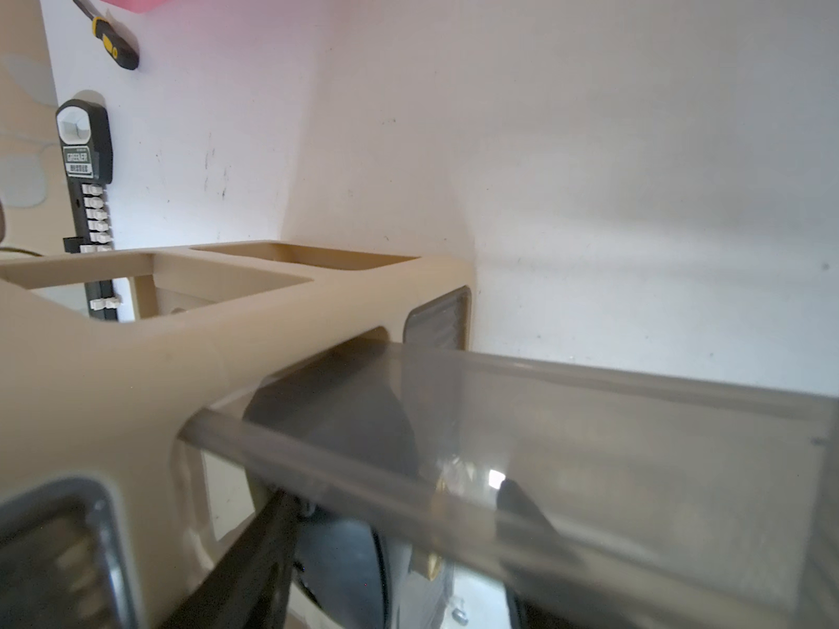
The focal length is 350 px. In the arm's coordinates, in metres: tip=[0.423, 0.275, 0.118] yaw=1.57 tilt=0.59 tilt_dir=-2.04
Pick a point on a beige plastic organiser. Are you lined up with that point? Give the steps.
Beige plastic organiser: at (46, 394)
Where the gripper would land: (494, 378)
Error right in the picture ≈ -0.028 m
Error up in the picture ≈ 0.046 m, ignoring height (the point only appears below the landing spot because of the viewpoint)
Picture right, in the arm's axes = (cos(yaw), sin(yaw)) = (cos(1.57), sin(1.57)) = (0.001, 1.000)
Picture up, in the arm's axes = (-sin(yaw), cos(yaw)) = (-1.000, 0.001)
Move = error right × picture right + error up × picture up = -0.028 × (0.001, 1.000) + 0.046 × (-1.000, 0.001) = (-0.046, -0.028) m
Goal = tip + move = (0.423, 0.275) + (-0.046, -0.028) = (0.377, 0.247) m
Length of the move = √((-0.046)² + (-0.028)²) = 0.054 m
Lined up (within 0.02 m)? 0.054 ≥ 0.02, so no
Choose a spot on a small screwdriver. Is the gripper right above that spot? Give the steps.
Small screwdriver: at (120, 51)
Where the gripper would land: (494, 378)
Error right in the picture ≈ -0.304 m
Error up in the picture ≈ 0.198 m
Picture right, in the arm's axes = (cos(yaw), sin(yaw)) = (cos(1.57), sin(1.57)) = (0.001, 1.000)
Picture up, in the arm's axes = (-sin(yaw), cos(yaw)) = (-1.000, 0.001)
Move = error right × picture right + error up × picture up = -0.304 × (0.001, 1.000) + 0.198 × (-1.000, 0.001) = (-0.198, -0.304) m
Goal = tip + move = (0.423, 0.275) + (-0.198, -0.304) = (0.225, -0.029) m
Length of the move = √((-0.198)² + (-0.304)²) = 0.363 m
Lined up (within 0.02 m)? 0.363 ≥ 0.02, so no
